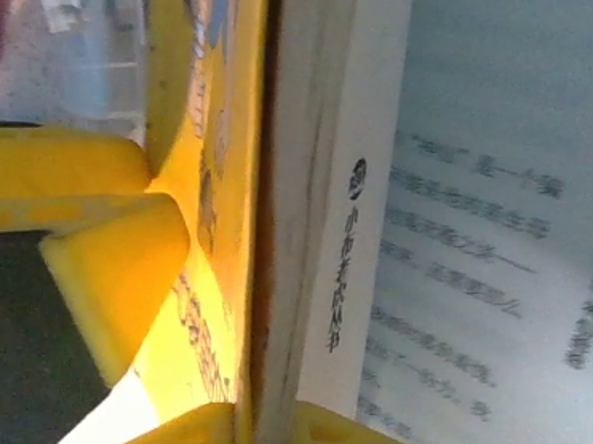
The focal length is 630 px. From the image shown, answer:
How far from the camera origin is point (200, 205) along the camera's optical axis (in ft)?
0.448

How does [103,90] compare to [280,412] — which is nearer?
[280,412]

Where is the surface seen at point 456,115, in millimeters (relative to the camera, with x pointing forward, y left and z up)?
(136, -34, 23)

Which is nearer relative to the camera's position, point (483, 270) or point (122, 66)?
point (483, 270)

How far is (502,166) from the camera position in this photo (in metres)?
0.133

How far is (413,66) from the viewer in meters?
0.140

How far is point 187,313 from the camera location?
0.505ft

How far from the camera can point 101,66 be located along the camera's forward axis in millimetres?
192

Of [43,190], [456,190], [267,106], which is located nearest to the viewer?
[267,106]

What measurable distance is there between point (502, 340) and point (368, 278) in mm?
32

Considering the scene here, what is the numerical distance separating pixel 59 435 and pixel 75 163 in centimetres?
8.5

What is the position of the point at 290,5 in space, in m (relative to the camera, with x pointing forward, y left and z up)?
(0.065, 0.001, 0.023)

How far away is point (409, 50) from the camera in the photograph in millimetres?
140

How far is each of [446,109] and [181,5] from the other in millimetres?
71

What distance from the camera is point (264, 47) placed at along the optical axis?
67 mm

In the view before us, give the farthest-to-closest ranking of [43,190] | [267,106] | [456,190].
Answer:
[43,190] > [456,190] > [267,106]

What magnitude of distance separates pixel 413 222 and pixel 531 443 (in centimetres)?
5.5

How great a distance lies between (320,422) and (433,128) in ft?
0.258

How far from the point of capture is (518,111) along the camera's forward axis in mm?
128

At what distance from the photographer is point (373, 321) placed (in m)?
0.162

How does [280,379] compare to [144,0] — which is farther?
[144,0]

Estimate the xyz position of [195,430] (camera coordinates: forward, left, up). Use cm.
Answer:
(8.1, 1.3, -2.7)

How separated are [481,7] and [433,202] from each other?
1.68 inches
